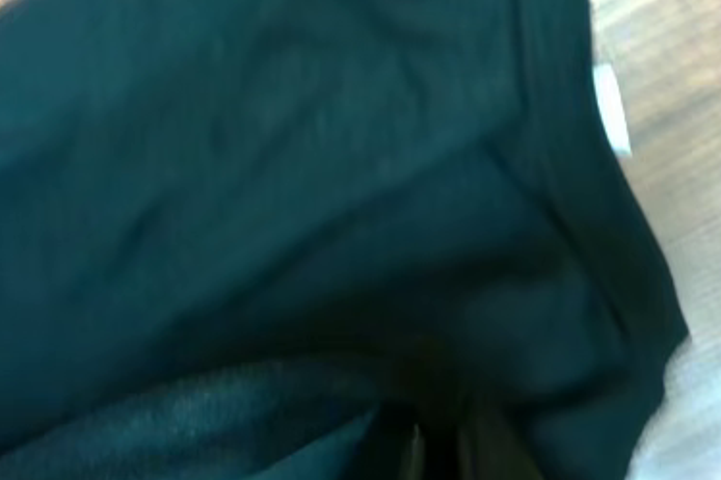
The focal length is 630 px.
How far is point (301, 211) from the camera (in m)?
0.21
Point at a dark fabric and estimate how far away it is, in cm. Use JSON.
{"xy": [249, 157], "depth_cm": 21.3}
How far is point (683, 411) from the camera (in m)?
0.22
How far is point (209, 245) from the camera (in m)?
0.22
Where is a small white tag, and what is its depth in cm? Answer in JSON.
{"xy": [606, 78], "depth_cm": 20.5}
